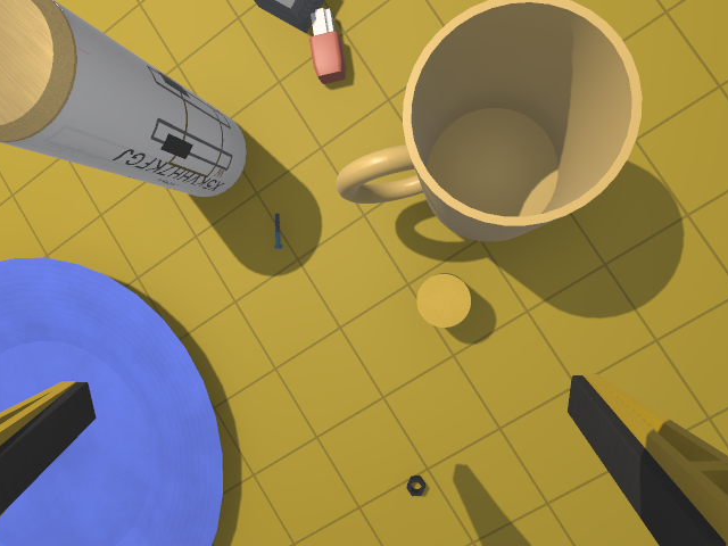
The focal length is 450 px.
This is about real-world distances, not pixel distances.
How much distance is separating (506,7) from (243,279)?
20.2cm

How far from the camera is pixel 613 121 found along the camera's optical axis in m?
0.157

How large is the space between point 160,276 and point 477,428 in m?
0.216

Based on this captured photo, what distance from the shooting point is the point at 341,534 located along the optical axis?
27.2 centimetres

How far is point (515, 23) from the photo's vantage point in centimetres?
16.0

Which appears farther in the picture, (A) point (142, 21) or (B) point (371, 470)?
(A) point (142, 21)

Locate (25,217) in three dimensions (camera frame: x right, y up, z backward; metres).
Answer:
(-0.227, 0.037, -0.310)

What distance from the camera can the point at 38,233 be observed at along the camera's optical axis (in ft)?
1.013

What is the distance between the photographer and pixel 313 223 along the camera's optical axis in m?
0.272

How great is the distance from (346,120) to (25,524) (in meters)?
0.341

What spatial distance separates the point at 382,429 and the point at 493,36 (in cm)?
21.0

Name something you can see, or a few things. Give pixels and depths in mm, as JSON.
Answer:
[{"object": "can", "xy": [81, 98], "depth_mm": 157}, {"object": "nut", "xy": [414, 490], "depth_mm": 260}, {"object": "plug", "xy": [327, 48], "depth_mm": 254}, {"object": "plate", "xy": [44, 342], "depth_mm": 304}, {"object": "cylinder", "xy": [444, 300], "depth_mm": 225}, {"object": "bolt", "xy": [278, 236], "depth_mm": 272}]

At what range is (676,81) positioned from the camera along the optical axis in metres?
0.232

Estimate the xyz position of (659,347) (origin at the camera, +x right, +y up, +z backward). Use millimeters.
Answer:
(159, -40, -236)

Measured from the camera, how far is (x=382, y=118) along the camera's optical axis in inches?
10.34

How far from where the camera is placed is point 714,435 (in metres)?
0.231

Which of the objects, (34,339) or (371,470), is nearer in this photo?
(371,470)

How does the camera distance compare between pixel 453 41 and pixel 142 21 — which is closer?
pixel 453 41
